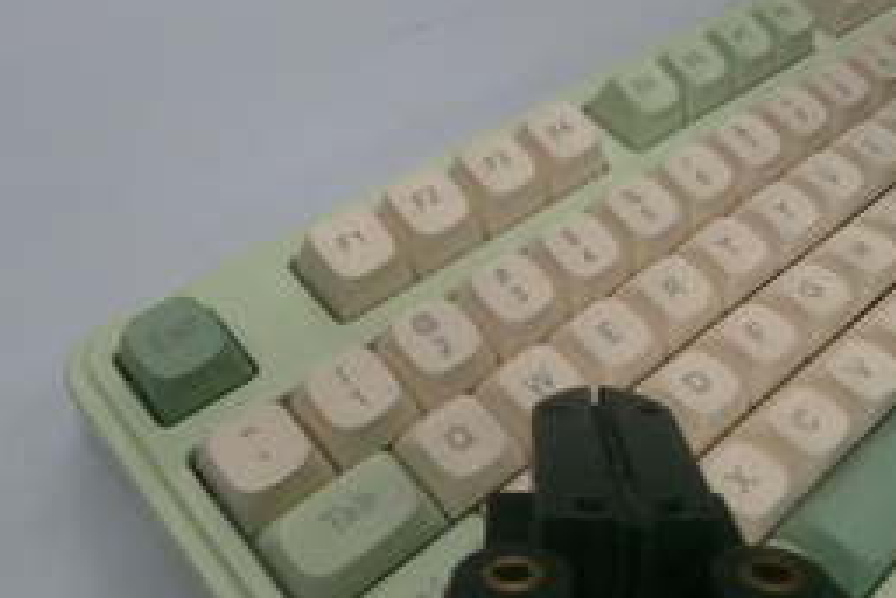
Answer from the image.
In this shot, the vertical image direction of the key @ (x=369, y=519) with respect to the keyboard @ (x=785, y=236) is down.
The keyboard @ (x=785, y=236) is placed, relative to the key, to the right in this shot.
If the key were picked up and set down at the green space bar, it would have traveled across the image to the right.
